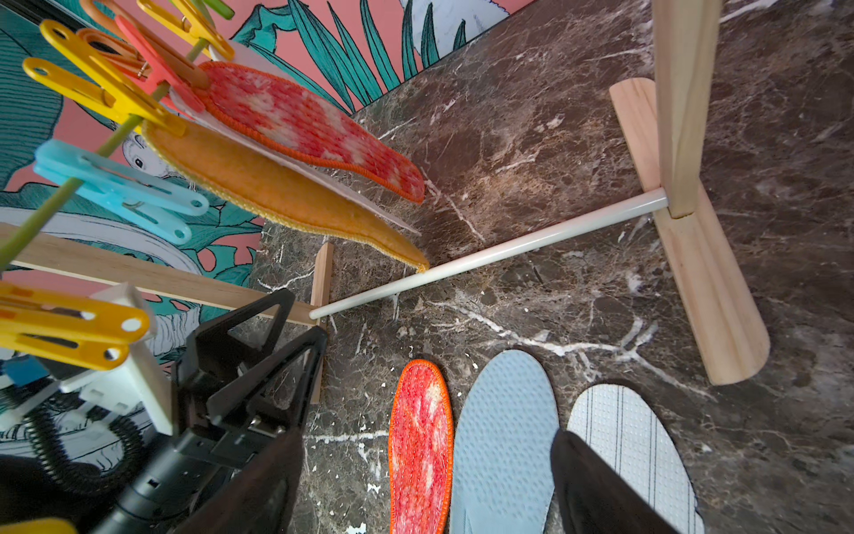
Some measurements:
[request] To widen the gap between the orange-edged insole at [422, 418] and the yellow peg at [194, 28] by moving only the yellow peg at [194, 28], should it be shoved right or left in the image?
Options: right | left
[reply] left
[request] Gust hitting the yellow peg at [194, 28] on its outward-facing side: would it move right or left in the photo?
Options: left | right
[reply] right
[request] A graduated filter darkens the photo progressively toward its bottom edge. Which of the yellow peg at [194, 28] or the orange-edged insole at [422, 418] gets darkened more?
Options: the yellow peg | the orange-edged insole
[reply] the orange-edged insole
